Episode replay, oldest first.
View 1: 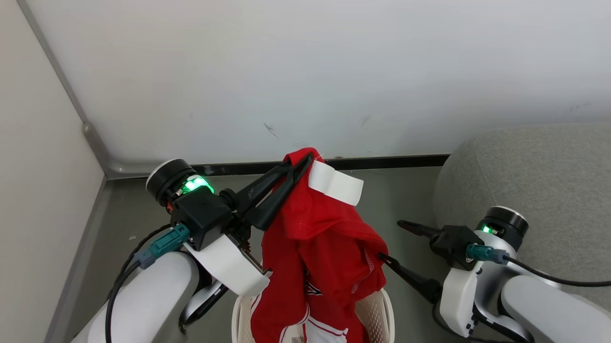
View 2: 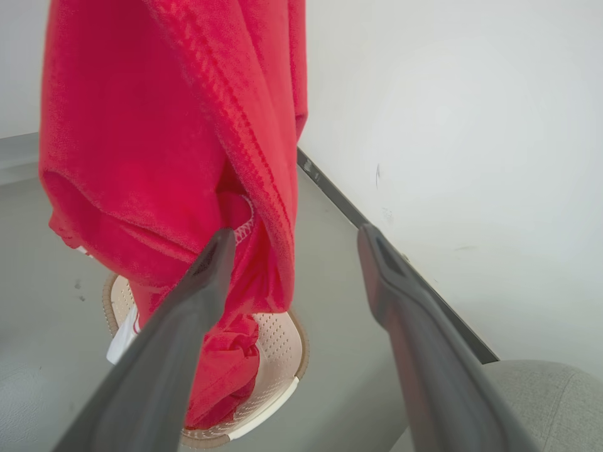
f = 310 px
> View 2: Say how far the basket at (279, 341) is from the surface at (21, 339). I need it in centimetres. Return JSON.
{"answer_cm": 46.7}
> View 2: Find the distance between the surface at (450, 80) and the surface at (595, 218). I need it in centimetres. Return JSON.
{"answer_cm": 35.5}
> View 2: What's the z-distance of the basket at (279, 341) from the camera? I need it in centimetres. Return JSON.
{"answer_cm": 53.1}
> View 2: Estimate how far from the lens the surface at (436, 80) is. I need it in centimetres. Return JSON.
{"answer_cm": 65.7}
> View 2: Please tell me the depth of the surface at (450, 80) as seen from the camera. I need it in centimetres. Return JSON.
{"answer_cm": 63.9}
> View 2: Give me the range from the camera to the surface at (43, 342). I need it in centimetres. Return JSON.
{"answer_cm": 50.9}
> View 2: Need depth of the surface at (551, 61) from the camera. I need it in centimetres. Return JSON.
{"answer_cm": 52.2}
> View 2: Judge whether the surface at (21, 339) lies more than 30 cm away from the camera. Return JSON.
{"answer": true}
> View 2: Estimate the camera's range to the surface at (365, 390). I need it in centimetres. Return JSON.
{"answer_cm": 63.5}
